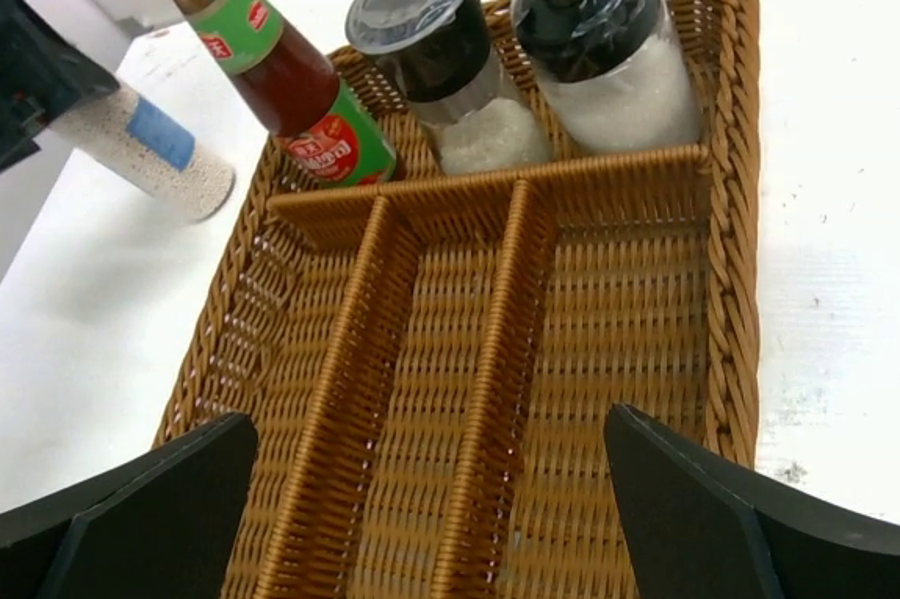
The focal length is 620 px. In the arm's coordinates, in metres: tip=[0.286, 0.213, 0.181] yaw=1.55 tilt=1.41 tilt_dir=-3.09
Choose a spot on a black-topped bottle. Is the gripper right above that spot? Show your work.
Black-topped bottle: at (594, 25)
Going straight down, the gripper lands at: (592, 540)
Error right in the image ≈ 0.053 m
Error up in the image ≈ 0.171 m
Image right, in the arm's axes = (cos(yaw), sin(yaw)) = (cos(1.55), sin(1.55)) = (0.021, 1.000)
Image up, in the arm's axes = (-sin(yaw), cos(yaw)) = (-1.000, 0.021)
Move = error right * image right + error up * image up = 0.053 * (0.021, 1.000) + 0.171 * (-1.000, 0.021) = (-0.170, 0.057) m
Target = tip + move = (0.286, 0.213) + (-0.170, 0.057) = (0.116, 0.270) m
Distance to move = sqrt((-0.170)^2 + 0.057^2) = 0.179 m
Lined up (within 0.02 m)? 0.179 >= 0.02, so no
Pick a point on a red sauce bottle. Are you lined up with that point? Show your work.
Red sauce bottle: at (284, 78)
Going straight down, the gripper lands at: (592, 540)
Error right in the image ≈ -0.102 m
Error up in the image ≈ 0.223 m
Image right, in the arm's axes = (cos(yaw), sin(yaw)) = (cos(1.55), sin(1.55)) = (0.021, 1.000)
Image up, in the arm's axes = (-sin(yaw), cos(yaw)) = (-1.000, 0.021)
Move = error right * image right + error up * image up = -0.102 * (0.021, 1.000) + 0.223 * (-1.000, 0.021) = (-0.225, -0.097) m
Target = tip + move = (0.286, 0.213) + (-0.225, -0.097) = (0.061, 0.116) m
Distance to move = sqrt((-0.225)^2 + (-0.097)^2) = 0.245 m
Lined up (within 0.02 m)? 0.245 >= 0.02, so no
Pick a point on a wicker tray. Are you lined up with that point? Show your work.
Wicker tray: at (431, 338)
Going straight down, the gripper lands at: (592, 540)
Error right in the image ≈ -0.076 m
Error up in the image ≈ 0.118 m
Image right, in the arm's axes = (cos(yaw), sin(yaw)) = (cos(1.55), sin(1.55)) = (0.021, 1.000)
Image up, in the arm's axes = (-sin(yaw), cos(yaw)) = (-1.000, 0.021)
Move = error right * image right + error up * image up = -0.076 * (0.021, 1.000) + 0.118 * (-1.000, 0.021) = (-0.120, -0.074) m
Target = tip + move = (0.286, 0.213) + (-0.120, -0.074) = (0.166, 0.139) m
Distance to move = sqrt((-0.120)^2 + (-0.074)^2) = 0.141 m
Lined up (within 0.02 m)? 0.141 >= 0.02, so no
